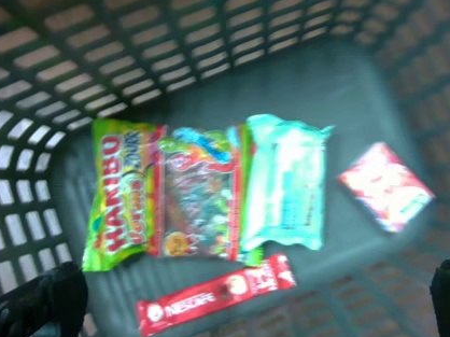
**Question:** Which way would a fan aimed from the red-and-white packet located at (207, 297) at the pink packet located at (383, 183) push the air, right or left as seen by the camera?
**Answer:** right

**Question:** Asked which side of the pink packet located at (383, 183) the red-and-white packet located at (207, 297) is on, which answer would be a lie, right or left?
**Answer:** right

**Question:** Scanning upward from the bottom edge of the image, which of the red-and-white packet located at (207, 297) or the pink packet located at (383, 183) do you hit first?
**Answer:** the red-and-white packet

